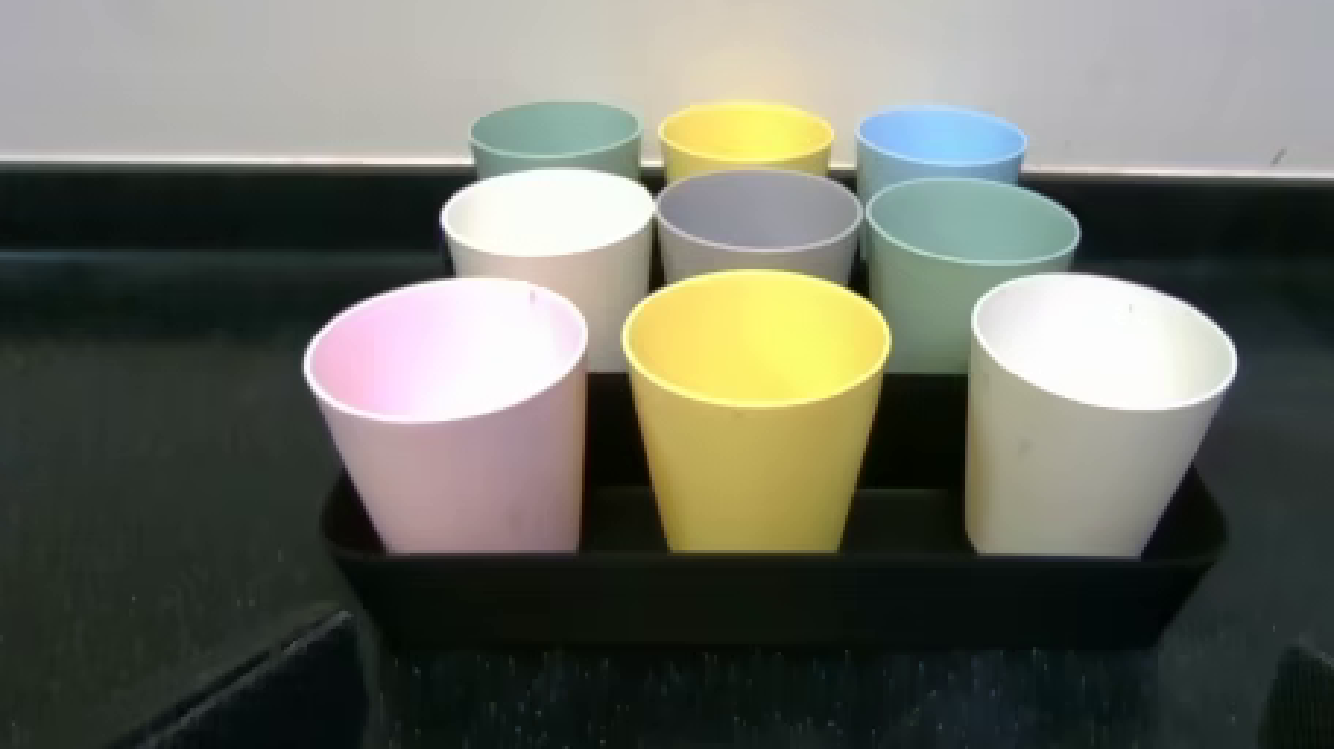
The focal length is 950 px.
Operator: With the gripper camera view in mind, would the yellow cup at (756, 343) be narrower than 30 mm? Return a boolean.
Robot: False
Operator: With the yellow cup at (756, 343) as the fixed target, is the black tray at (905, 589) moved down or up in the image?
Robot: Up
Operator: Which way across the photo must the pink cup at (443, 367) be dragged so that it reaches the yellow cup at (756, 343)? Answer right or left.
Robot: Right
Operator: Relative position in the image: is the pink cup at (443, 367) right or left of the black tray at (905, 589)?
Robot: Left
